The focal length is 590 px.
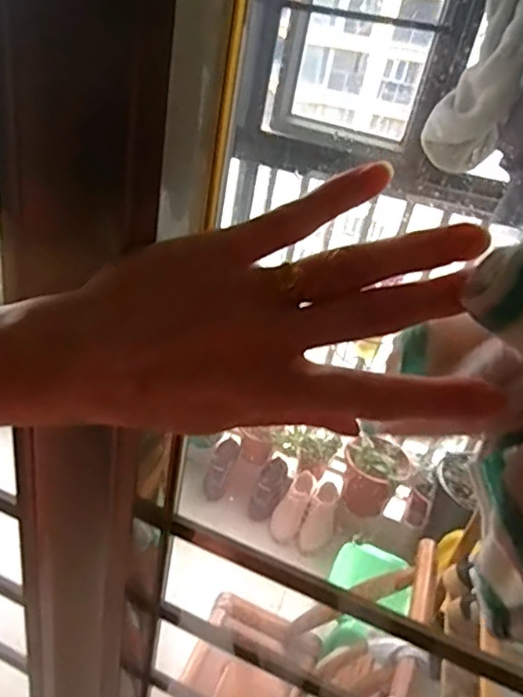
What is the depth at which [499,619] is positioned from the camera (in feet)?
0.983

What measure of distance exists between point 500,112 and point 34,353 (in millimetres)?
583

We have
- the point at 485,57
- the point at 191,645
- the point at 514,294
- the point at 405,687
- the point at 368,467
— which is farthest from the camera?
the point at 368,467

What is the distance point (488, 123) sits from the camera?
0.644 meters

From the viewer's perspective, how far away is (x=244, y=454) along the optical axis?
2049 millimetres

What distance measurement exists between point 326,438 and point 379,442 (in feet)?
0.563

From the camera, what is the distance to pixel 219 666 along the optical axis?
4.120ft

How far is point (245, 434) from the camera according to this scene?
2.070m

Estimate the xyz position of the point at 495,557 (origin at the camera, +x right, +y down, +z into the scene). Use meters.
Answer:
(0.108, 0.098, 0.285)

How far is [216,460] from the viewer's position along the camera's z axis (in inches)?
80.73

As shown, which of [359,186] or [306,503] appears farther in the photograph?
[306,503]

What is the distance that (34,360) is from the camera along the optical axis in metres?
0.226

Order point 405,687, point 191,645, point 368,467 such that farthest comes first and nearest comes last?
point 368,467 > point 191,645 > point 405,687

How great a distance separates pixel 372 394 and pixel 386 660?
89.7 centimetres

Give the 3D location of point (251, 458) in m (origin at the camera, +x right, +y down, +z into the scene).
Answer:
(-0.039, 0.385, 2.051)

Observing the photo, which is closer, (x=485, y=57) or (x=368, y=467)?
(x=485, y=57)

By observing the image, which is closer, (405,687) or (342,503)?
(405,687)

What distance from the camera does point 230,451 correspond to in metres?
2.064

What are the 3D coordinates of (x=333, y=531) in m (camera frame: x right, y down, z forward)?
(0.233, 0.606, 1.967)

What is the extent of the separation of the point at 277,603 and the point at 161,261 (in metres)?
1.629

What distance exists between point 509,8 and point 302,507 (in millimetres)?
1640

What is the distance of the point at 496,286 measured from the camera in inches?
8.31

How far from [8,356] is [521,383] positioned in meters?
0.197
